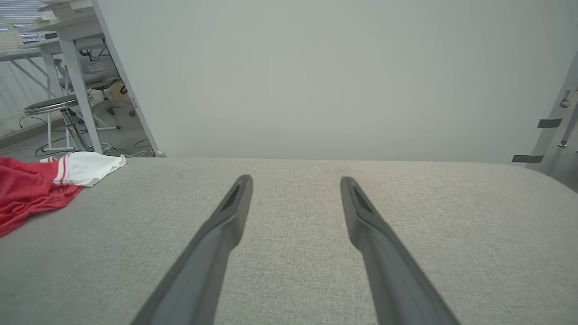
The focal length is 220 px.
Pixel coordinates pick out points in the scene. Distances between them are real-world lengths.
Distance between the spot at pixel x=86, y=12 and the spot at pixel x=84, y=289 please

0.963m.

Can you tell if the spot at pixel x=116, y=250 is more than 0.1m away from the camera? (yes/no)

Yes.

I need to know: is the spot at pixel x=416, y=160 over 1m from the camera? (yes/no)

No.

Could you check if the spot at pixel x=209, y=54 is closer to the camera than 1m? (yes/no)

Yes.

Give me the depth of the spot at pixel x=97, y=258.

0.272m.

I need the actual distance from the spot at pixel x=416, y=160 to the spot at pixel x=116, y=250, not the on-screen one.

0.675m.

